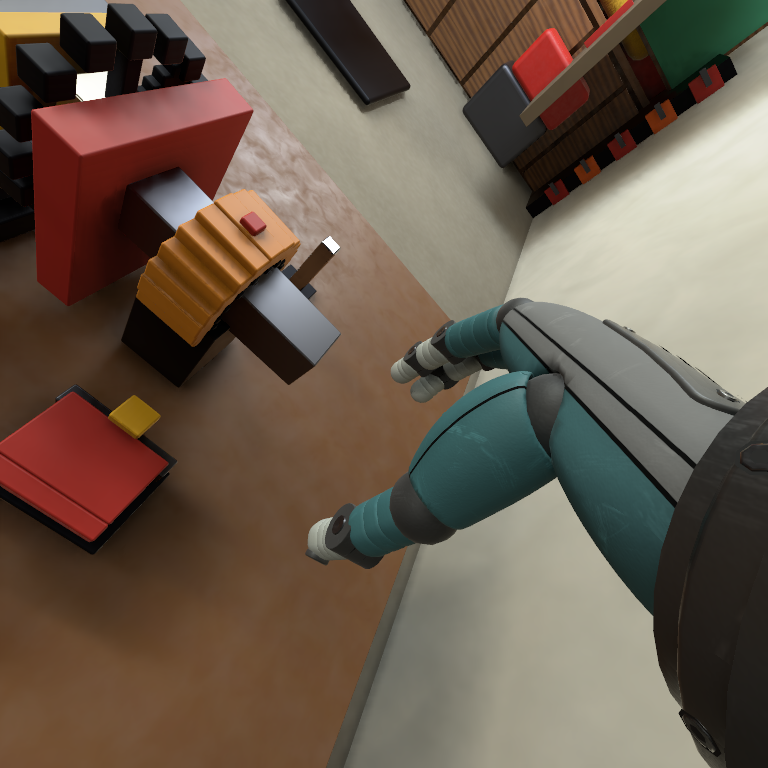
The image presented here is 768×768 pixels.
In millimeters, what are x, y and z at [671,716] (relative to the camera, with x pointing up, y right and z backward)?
(-660, 571, -740)

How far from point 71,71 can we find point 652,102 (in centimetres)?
505.2

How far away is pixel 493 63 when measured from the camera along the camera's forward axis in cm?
386.9

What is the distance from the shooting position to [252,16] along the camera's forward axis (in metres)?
2.134

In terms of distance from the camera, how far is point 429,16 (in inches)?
150.56

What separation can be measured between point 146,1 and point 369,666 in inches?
70.44

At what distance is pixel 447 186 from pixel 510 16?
2122mm

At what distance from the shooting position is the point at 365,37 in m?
2.798

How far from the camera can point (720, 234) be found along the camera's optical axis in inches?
67.08

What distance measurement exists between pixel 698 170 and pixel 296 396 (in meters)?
3.010

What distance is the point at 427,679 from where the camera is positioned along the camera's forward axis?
1.156 m

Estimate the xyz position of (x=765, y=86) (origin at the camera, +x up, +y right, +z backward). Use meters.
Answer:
(1.974, 2.532, -2.475)

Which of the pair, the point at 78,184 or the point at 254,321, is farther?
the point at 254,321

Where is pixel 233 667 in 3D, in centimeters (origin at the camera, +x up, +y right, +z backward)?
(-29.5, -15.7, -38.8)

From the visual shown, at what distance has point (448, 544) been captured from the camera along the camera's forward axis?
4.945ft

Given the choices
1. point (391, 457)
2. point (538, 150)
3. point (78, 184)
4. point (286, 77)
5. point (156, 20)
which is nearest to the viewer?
point (78, 184)

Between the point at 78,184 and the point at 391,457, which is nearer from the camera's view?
the point at 78,184

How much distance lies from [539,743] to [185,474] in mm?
1023

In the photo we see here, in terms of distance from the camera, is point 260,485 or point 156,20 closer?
point 156,20

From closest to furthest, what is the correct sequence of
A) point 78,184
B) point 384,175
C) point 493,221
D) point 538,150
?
point 78,184
point 384,175
point 493,221
point 538,150

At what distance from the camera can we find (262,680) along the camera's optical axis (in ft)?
1.315

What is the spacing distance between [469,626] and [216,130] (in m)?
1.377

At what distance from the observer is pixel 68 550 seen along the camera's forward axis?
339mm
